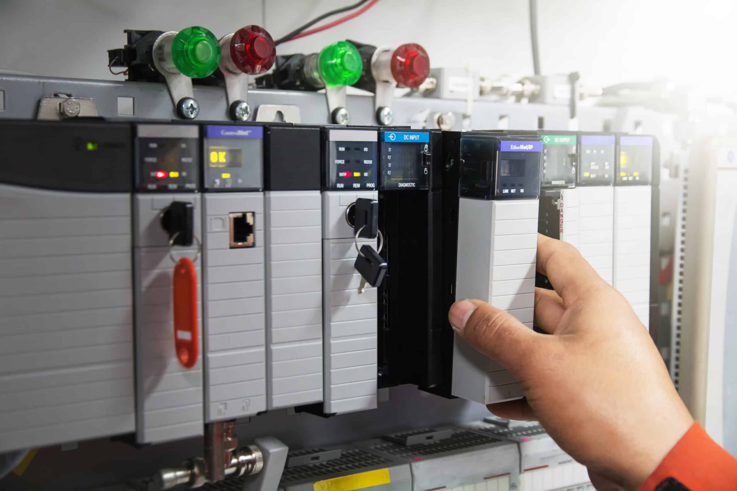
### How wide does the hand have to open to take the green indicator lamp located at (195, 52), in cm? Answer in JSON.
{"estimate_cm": 2.6}

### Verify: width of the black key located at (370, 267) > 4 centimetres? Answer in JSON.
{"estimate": false}

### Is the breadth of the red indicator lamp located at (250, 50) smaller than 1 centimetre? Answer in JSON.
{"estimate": false}

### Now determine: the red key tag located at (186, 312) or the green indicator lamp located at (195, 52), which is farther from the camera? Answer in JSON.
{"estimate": "green indicator lamp"}

